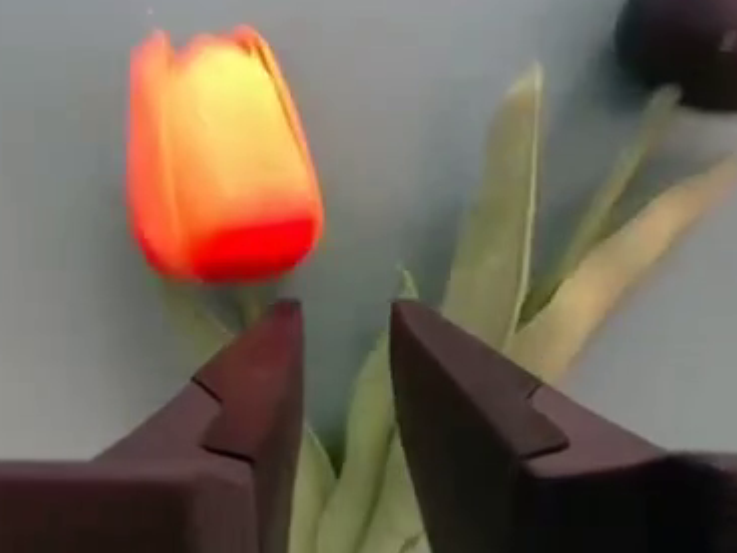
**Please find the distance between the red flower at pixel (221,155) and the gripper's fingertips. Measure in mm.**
That's about 37 mm.

